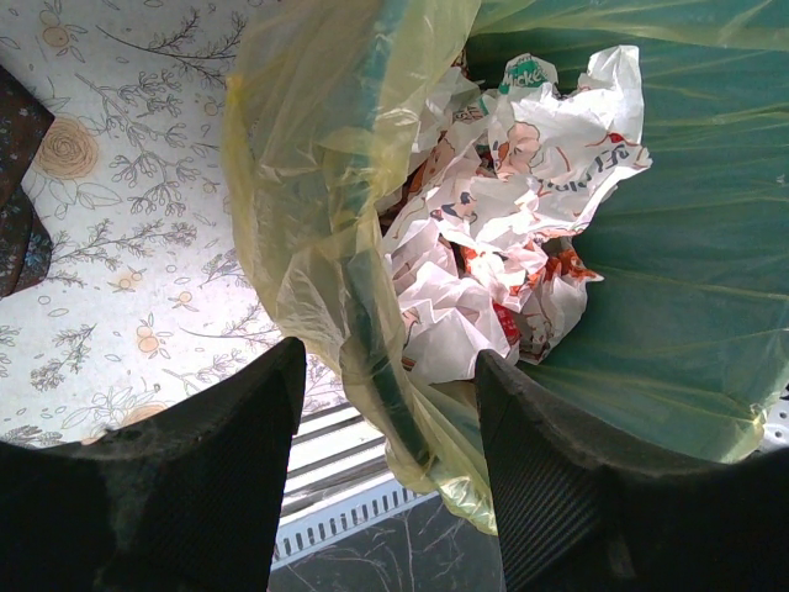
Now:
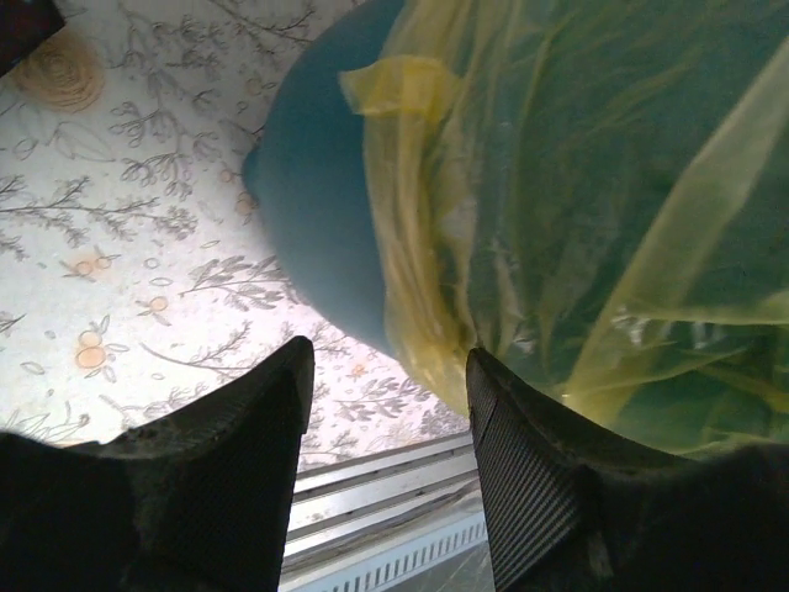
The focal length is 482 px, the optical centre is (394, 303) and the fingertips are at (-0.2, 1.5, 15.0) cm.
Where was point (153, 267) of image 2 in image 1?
[173, 271]
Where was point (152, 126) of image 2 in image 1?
[141, 167]
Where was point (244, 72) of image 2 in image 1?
[199, 100]
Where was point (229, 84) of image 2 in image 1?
[190, 114]
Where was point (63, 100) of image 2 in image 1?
[75, 169]
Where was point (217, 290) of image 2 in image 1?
[227, 277]
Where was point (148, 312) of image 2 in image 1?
[179, 304]
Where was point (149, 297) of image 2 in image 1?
[177, 294]
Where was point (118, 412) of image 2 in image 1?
[179, 379]
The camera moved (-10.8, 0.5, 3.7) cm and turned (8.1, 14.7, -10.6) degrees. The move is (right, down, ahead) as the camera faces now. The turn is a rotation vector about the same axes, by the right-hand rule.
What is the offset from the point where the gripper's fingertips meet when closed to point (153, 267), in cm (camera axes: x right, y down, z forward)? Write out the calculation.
In image 1: (173, 271)
Lens distortion: small
With the camera's turn undone = (173, 271) rotated by (-8.1, -14.7, 10.6) degrees = (7, 280)
Shift in x = 7 − 153 = -146 px
Pixels from centre = 7 − 394 = -387 px
Depth = (focal length × move right − pixels from centre × move ahead) ÷ shift = (482 × (-10.8) − (-387) × 3.7) ÷ (-146) = (-5205.6 − (-1431.9)) ÷ (-146) = -3773.7 ÷ (-146) = 25.8 cm
Right of the camera ≈ -13.0 cm
Down from the camera ≈ -2.0 cm
From the fingertips = (right, down, depth) − fingertips = (-13.0, -2.0, 25.8) − (-0.2, 1.5, 15.0) = (-12.8, -3.5, 10.8) cm
Is that point where the fingertips would close? no
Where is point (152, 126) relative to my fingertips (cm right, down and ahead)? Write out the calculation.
In image 1: (141, 167)
Lens distortion: small
With the camera's turn undone = (141, 167) rotated by (-8.1, -14.7, 10.6) degrees = (0, 158)
Shift in x = 0 − 152 = -152 px
Pixels from centre = 0 − 394 = -394 px
Depth = (focal length × move right − pixels from centre × move ahead) ÷ shift = (482 × (-10.8) − (-394) × 3.7) ÷ (-152) = (-5205.6 − (-1457.8)) ÷ (-152) = -3747.8 ÷ (-152) = 24.7 cm
Right of the camera ≈ -12.6 cm
Down from the camera ≈ -9.2 cm
From the fingertips = (right, down, depth) − fingertips = (-12.6, -9.2, 24.7) − (-0.2, 1.5, 15.0) = (-12.4, -10.7, 9.7) cm
Is that point where the fingertips would close? no
